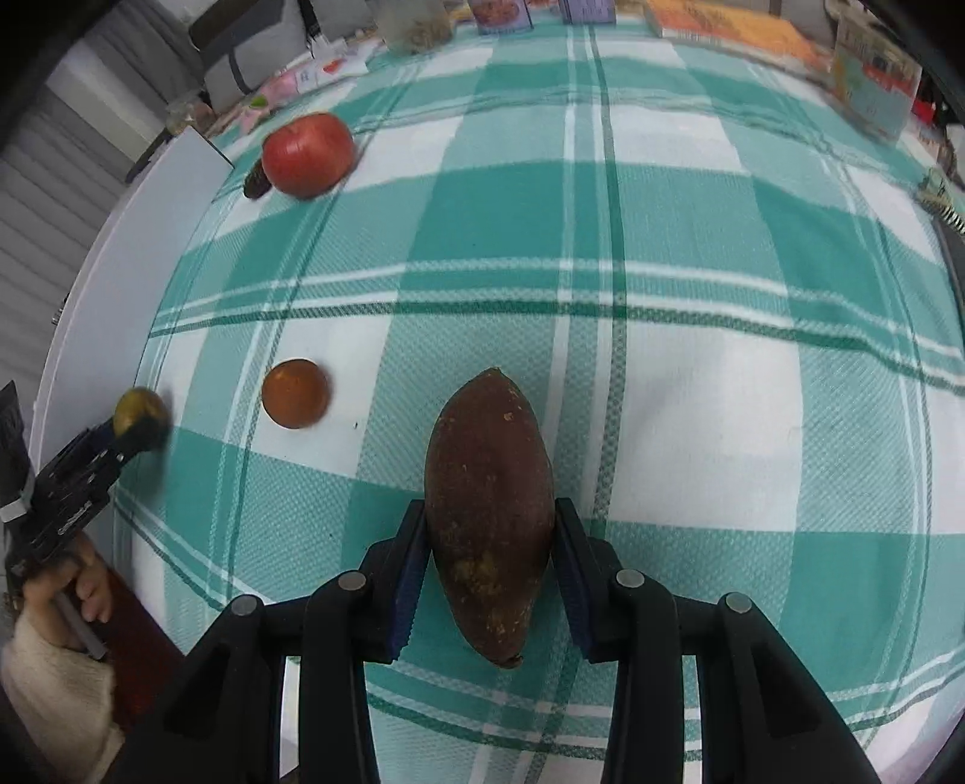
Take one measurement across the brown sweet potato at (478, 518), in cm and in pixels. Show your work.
Real size ≈ 3.6 cm
Edge pixels: (425, 518), (554, 518)
Size in the image = 554 - 425 = 129 px
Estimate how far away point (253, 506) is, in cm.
15.9
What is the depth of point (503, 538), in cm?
9.2
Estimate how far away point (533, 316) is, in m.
0.144
